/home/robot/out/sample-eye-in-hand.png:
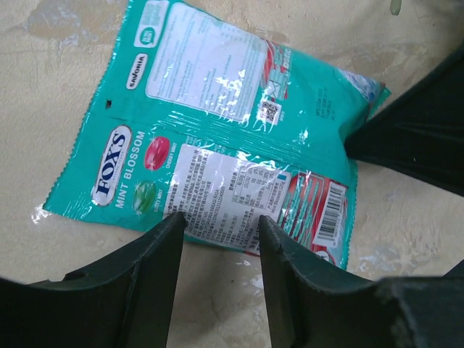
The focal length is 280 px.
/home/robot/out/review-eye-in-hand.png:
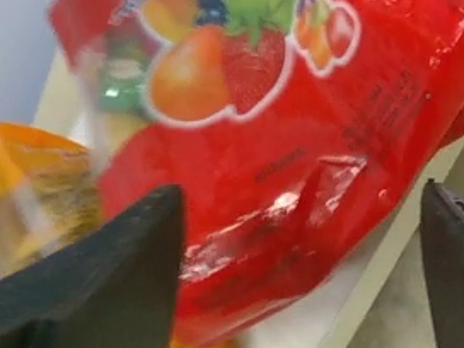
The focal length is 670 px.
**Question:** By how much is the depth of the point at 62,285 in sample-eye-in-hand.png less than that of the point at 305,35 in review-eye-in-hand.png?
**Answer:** 0.117 meters.

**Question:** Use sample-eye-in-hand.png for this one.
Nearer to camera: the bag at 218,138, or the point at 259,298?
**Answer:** The bag at 218,138.

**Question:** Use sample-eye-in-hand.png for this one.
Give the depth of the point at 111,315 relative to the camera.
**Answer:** Approx. 0.062 meters.

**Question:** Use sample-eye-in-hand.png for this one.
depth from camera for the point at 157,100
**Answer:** Approx. 0.148 meters.

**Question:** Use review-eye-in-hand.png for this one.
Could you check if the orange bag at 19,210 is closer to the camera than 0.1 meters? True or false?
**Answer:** False.

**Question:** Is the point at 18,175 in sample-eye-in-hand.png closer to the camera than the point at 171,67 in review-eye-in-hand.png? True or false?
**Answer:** True.

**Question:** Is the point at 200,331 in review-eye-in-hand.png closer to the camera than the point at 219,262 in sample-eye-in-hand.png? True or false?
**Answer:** False.

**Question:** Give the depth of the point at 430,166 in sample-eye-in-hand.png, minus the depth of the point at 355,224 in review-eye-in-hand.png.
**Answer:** -0.039 meters.

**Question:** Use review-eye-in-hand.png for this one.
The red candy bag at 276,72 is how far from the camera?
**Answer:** Approx. 0.189 meters.

